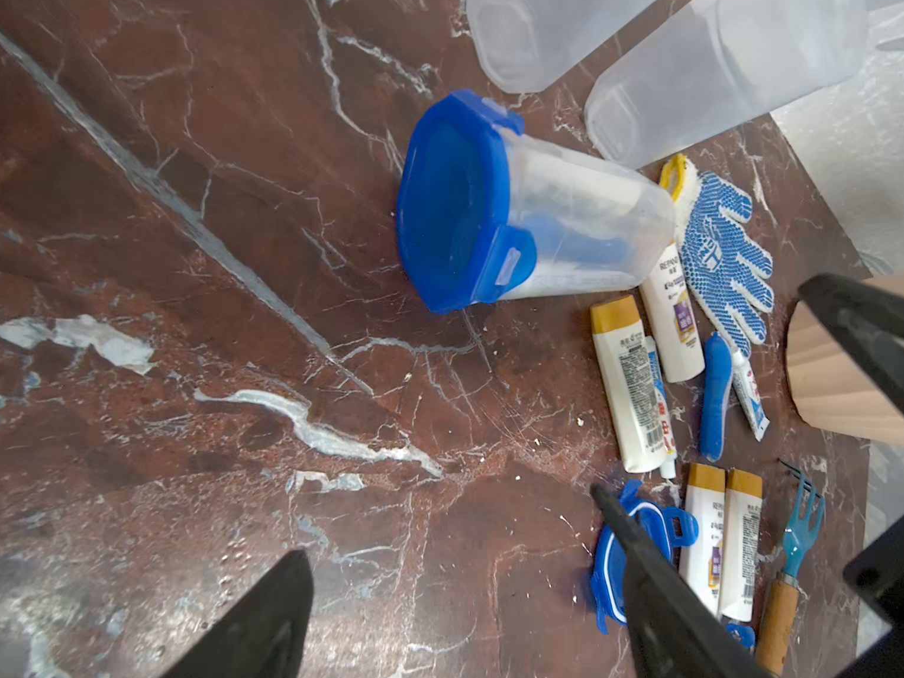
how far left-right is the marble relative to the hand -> Left 11.1 cm.
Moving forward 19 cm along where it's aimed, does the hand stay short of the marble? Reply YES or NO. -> NO.
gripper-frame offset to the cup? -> Right 2.0 cm; up 5.8 cm; forward 10.1 cm.
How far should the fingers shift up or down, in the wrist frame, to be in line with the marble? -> Up 2.7 cm.
